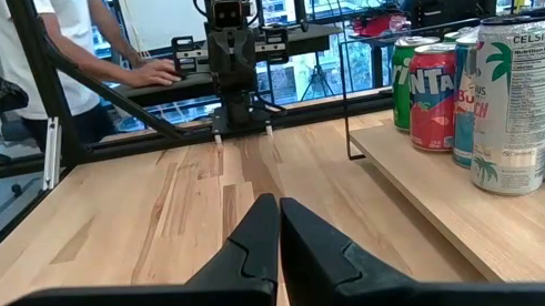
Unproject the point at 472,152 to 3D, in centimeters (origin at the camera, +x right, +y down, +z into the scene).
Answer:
(21.2, -0.1, 39.2)

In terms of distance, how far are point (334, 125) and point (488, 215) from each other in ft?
1.402

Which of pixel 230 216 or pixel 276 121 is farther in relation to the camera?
pixel 276 121

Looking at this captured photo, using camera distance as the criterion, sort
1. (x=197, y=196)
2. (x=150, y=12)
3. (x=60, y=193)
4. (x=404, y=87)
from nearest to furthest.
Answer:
(x=404, y=87) < (x=197, y=196) < (x=60, y=193) < (x=150, y=12)

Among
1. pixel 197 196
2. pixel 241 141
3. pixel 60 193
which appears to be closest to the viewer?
pixel 197 196

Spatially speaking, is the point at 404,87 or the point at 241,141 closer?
the point at 404,87

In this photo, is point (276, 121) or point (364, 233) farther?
point (276, 121)

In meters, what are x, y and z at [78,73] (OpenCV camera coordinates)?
(-0.384, -0.157, 0.680)

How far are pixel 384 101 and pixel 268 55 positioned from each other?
1.060 feet

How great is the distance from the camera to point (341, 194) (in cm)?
48.0

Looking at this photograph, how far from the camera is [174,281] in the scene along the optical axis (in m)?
0.363

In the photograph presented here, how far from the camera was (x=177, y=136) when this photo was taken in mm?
749

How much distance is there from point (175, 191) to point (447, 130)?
388 mm

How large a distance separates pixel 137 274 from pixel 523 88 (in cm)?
40.5

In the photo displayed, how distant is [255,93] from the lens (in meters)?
0.761

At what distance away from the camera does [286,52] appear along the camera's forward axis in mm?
588

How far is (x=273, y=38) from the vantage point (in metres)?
0.583

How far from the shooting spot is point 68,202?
0.574 m

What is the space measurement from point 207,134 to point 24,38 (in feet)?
1.269

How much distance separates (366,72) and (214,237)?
3021 millimetres

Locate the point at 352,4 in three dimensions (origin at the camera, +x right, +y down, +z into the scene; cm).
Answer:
(75.9, -141.8, 344.4)

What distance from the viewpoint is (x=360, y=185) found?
49.5 cm

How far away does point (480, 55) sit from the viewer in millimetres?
320
